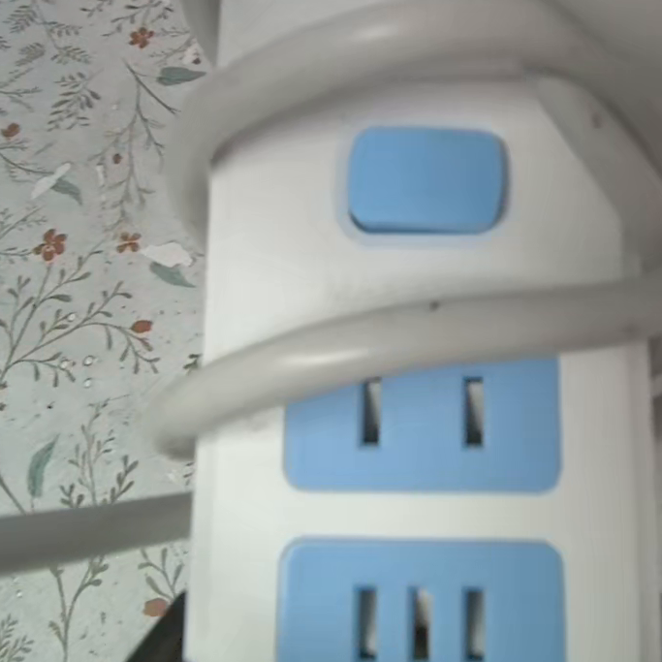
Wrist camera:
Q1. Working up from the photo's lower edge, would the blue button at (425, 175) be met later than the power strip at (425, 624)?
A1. Yes

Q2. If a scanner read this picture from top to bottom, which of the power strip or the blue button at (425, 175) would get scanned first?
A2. The blue button

